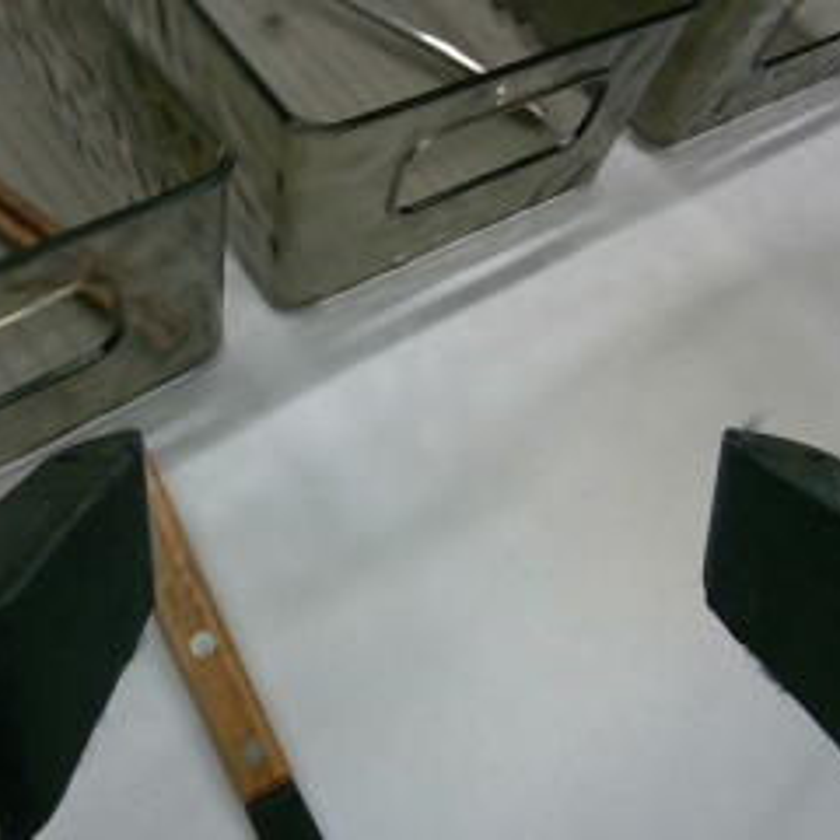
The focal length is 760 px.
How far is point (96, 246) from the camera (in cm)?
16.0
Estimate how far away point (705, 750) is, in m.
0.202
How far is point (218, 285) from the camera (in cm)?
20.4
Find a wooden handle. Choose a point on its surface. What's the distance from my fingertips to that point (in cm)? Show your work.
Where the fingertips would meet: at (435, 471), depth: about 11.4 cm
Wooden handle: at (211, 677), depth: about 18.0 cm
Forward = object depth - fingertip depth = 18.0 - 11.4 = 6.6 cm
Right of the fingertips: about -4.7 cm
Down from the fingertips: about 5.3 cm
Total distance = sqrt(forward^2 + right^2 + down^2) = sqrt(6.6^2 + (-4.7)^2 + 5.3^2) = 9.7 cm
